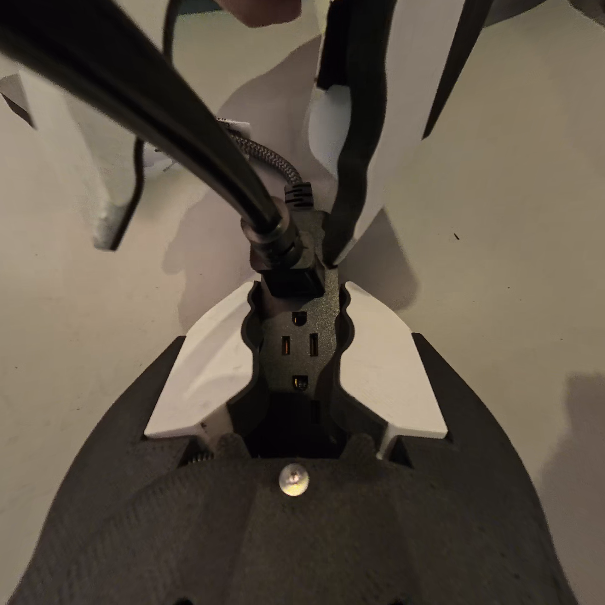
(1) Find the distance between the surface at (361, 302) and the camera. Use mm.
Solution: 109 millimetres
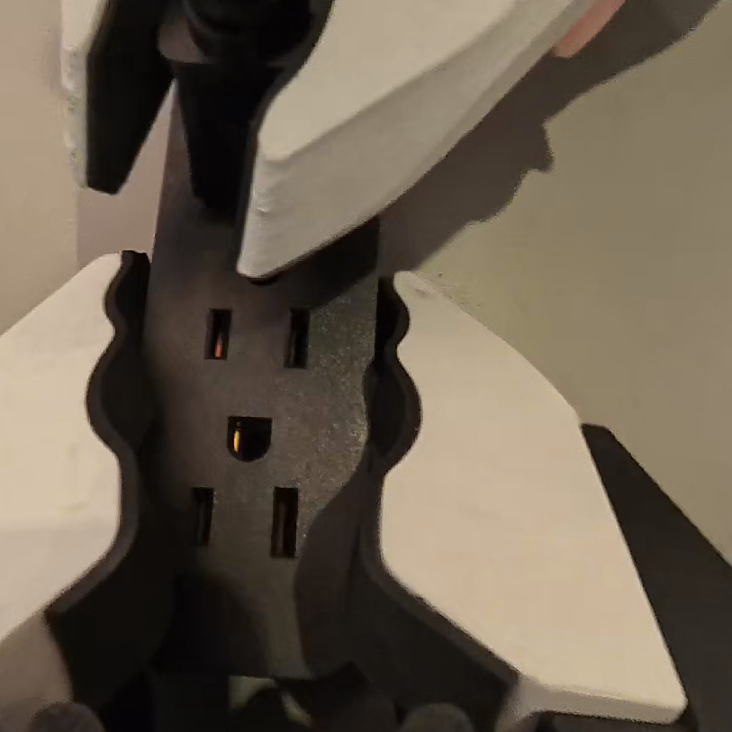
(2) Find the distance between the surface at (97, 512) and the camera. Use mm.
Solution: 77 millimetres
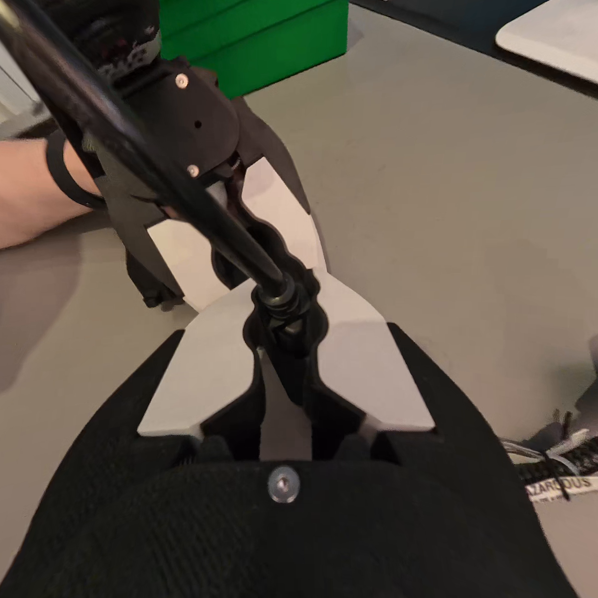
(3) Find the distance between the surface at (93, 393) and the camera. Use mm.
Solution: 189 millimetres
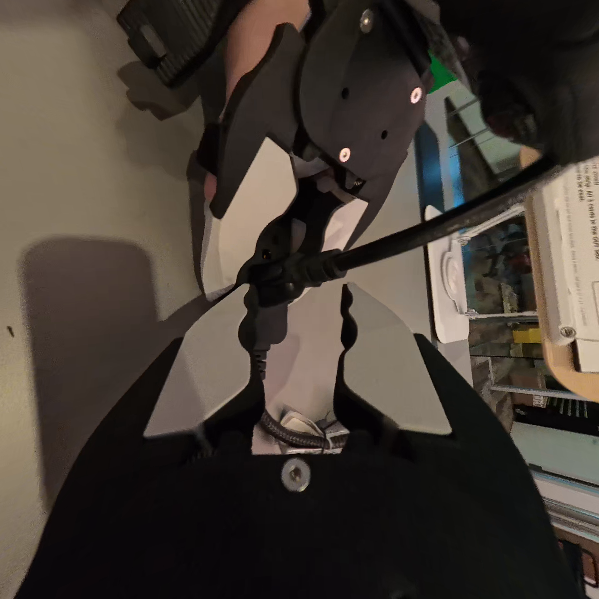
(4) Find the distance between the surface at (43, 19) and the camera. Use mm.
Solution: 118 millimetres
